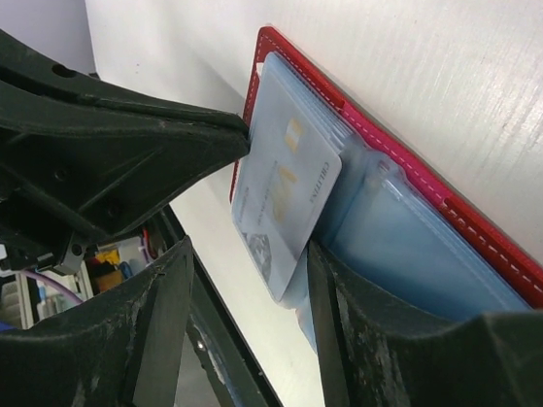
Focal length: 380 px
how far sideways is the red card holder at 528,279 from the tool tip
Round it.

6 cm to the right

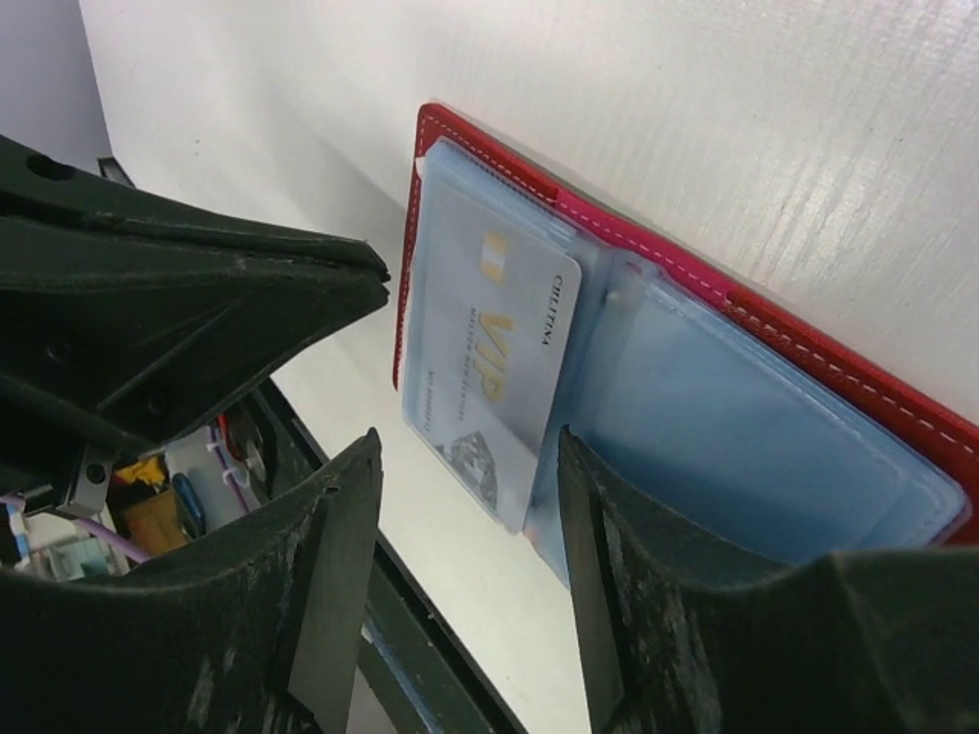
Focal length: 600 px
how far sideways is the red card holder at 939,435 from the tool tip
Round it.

7 cm to the right

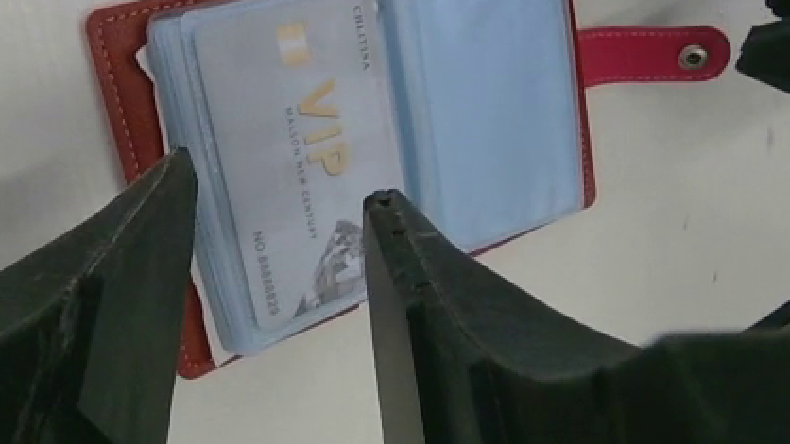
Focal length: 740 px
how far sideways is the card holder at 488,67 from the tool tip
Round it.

6 cm to the right

